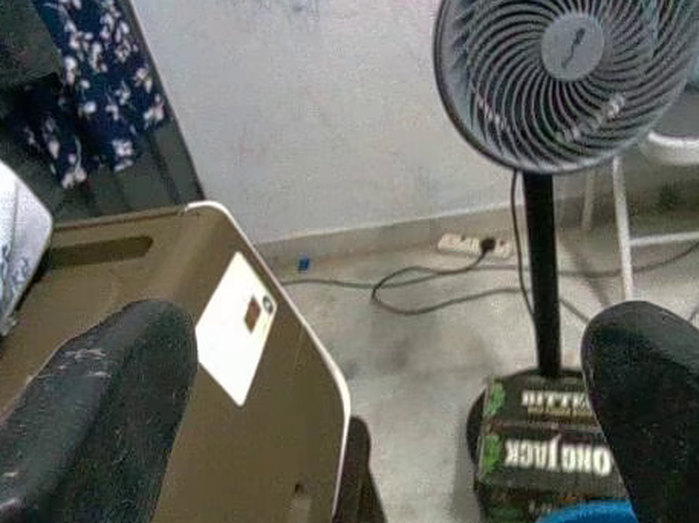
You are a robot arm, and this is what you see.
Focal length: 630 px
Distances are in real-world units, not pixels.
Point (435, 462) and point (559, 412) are 9.7 inches apart.
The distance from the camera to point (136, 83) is 45.4 inches.
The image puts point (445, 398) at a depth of 45.0 inches.
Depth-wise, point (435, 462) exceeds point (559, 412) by 5.7 inches.
